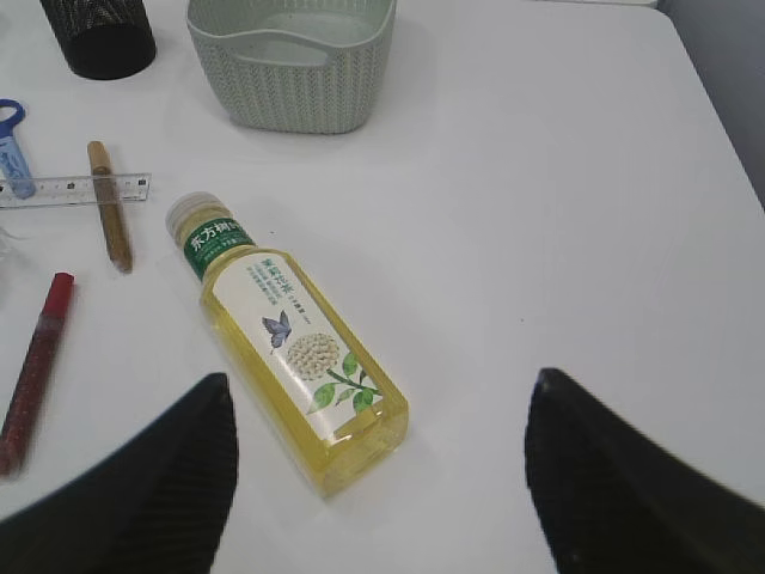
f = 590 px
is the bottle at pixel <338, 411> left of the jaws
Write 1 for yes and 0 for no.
1
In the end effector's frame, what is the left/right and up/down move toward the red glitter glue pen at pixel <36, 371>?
Left by 7.8 inches; down by 5.1 inches
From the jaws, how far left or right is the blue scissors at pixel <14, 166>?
Left by 10.7 inches
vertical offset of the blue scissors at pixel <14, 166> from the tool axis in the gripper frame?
Down by 1.8 inches
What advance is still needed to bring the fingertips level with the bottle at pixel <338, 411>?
5.3 inches
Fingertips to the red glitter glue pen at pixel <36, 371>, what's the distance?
12.2 inches
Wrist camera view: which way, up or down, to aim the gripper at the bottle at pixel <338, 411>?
Down
